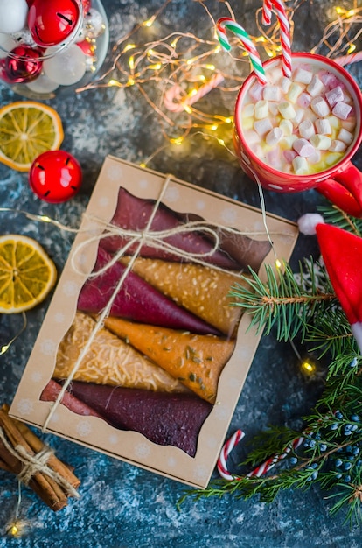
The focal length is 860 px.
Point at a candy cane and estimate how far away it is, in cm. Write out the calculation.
Position in the image: (261, 467)
Endpoints: (218, 462), (302, 442)
Apparent size = √((302 - 218)² + (462 - 442)²) = 86 px
True size ≈ 6.7 cm
Depth = focal length × true size / apparent size = 860 × 6.7 / 86 = 67.0 cm
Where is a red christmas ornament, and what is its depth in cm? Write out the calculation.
Position in the image: (55, 176)
Endpoints: (36, 193), (74, 158)
Apparent size = √((74 - 36)² + (193 - 158)²) = 52 px
True size ≈ 3.9 cm
Depth = focal length × true size / apparent size = 860 × 3.9 / 52 = 64.5 cm
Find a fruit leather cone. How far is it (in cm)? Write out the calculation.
Position in the image: (148, 412)
Endpoints: (71, 391), (200, 428)
Apparent size = √((200 - 71)² + (428 - 391)²) = 134 px
True size ≈ 10.2 cm
Depth = focal length × true size / apparent size = 860 × 10.2 / 134 = 65.5 cm
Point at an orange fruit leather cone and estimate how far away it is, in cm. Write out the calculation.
Position in the image: (179, 353)
Endpoints: (106, 319), (220, 372)
Apparent size = √((220 - 106)² + (372 - 319)²) = 126 px
True size ≈ 9.6 cm
Depth = focal length × true size / apparent size = 860 × 9.6 / 126 = 65.5 cm
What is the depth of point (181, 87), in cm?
68.6
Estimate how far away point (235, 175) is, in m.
0.68
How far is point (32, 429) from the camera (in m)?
0.67
